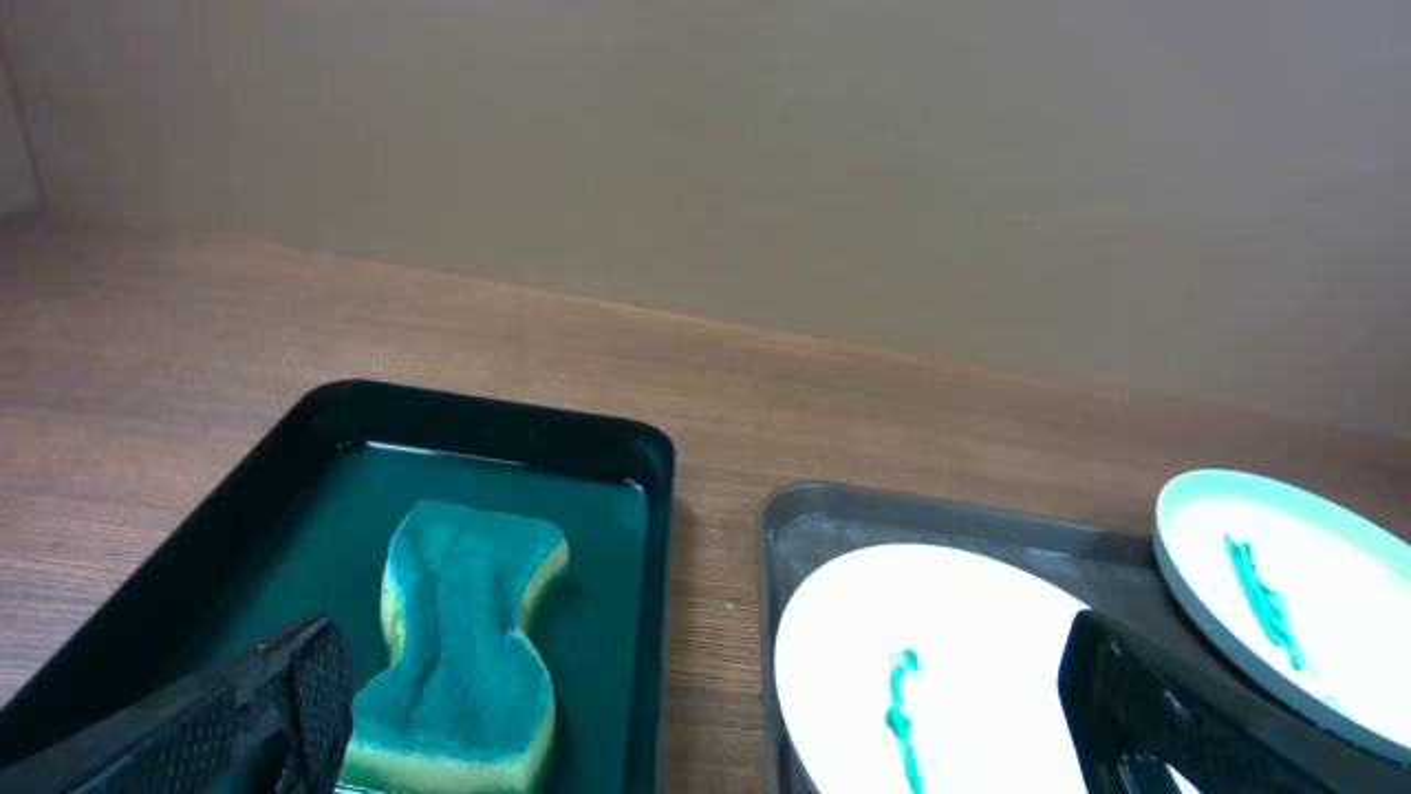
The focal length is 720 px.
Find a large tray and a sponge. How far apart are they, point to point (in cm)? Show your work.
Large tray: pixel (825, 519), depth ≈ 40.5 cm
Sponge: pixel (453, 709), depth ≈ 23.5 cm
Gap in the image plane ≈ 15.5 cm
Depth gap = 40.5 - 23.5 = 17.0 cm
Total distance = sqrt(gap in the image plane^2 + depth gap^2) = sqrt(15.5^2 + 17.0^2) = 23.0 cm
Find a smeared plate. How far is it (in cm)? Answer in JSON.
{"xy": [1286, 572], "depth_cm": 41.5}
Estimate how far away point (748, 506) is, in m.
0.410
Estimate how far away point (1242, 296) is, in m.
0.608
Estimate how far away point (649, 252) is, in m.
0.601
